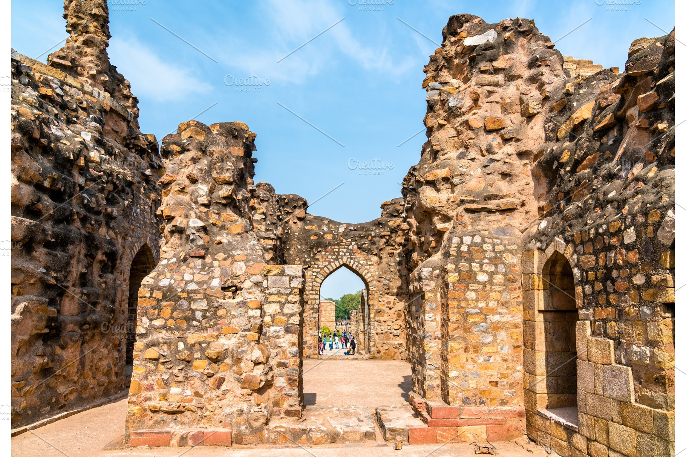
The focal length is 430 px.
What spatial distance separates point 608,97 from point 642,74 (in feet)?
2.41

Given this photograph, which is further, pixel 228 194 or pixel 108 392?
pixel 108 392

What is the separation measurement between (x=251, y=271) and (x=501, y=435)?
3.92m

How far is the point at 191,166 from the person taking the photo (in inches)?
241

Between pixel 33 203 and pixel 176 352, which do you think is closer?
pixel 176 352

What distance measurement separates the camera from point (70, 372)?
23.4 ft

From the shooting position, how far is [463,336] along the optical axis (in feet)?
19.1

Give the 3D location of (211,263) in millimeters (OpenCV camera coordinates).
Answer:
(-1740, 469, 5703)

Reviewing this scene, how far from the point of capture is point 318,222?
53.9ft

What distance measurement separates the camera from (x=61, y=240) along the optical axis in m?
7.00

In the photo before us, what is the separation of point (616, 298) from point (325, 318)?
1185 inches

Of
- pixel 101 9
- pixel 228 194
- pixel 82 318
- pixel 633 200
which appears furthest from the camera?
pixel 101 9

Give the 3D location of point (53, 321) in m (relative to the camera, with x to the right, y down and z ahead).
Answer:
(-4.53, 1.46, 6.74)

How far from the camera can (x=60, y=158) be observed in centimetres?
717

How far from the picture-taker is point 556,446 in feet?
16.1

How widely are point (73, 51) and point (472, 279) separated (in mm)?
10385

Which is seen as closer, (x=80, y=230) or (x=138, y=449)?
(x=138, y=449)

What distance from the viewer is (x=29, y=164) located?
6371 mm

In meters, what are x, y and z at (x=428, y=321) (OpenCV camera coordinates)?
(1.23, 1.34, 6.22)

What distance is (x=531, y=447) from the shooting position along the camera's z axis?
5.27 metres

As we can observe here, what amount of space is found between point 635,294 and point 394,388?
6.48m

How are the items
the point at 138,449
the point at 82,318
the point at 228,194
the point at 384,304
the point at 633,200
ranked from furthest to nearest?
1. the point at 384,304
2. the point at 82,318
3. the point at 228,194
4. the point at 138,449
5. the point at 633,200

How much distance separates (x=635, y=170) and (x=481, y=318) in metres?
2.69
